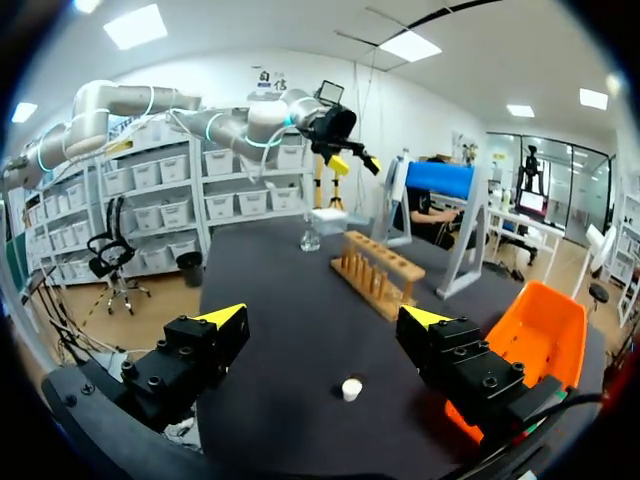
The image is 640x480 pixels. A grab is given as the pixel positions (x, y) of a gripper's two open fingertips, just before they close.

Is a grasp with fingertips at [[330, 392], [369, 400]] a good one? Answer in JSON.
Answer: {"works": true}

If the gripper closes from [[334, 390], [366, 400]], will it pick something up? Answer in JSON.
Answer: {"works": true}

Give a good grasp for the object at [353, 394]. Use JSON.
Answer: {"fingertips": [[333, 392], [368, 395]]}

